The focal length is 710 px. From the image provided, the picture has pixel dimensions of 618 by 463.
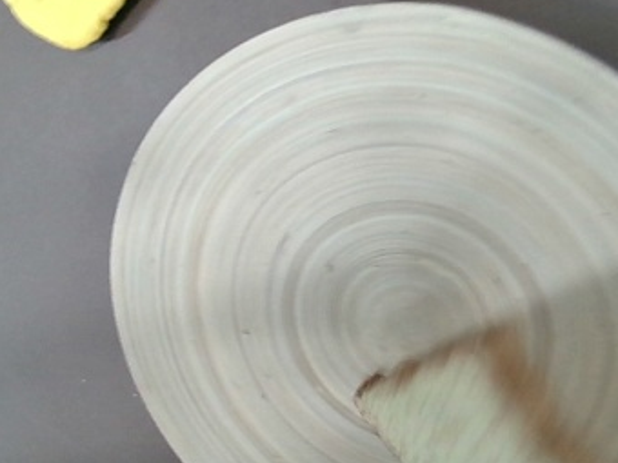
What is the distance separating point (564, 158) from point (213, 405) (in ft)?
0.685

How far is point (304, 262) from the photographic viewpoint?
34.2 cm

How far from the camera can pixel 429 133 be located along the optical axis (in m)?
0.291

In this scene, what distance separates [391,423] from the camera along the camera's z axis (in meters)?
0.317

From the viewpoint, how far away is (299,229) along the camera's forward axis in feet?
1.099

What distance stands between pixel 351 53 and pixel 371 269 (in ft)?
0.335

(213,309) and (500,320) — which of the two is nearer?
(500,320)

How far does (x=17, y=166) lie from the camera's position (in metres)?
0.423

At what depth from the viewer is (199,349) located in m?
0.353

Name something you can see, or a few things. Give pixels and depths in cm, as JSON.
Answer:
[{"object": "toast", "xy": [524, 458], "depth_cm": 27.6}]

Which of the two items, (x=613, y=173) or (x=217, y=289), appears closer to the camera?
(x=613, y=173)

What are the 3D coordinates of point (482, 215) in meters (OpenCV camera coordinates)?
(0.075, -0.007, 0.300)

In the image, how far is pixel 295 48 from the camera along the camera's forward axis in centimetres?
28.9

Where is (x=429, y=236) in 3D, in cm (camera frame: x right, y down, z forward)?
(5.5, 0.3, 31.5)

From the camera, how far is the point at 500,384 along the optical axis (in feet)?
0.979

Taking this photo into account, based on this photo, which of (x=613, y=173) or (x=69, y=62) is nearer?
(x=613, y=173)

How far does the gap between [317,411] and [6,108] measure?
0.245m

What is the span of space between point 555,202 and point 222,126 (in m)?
0.144
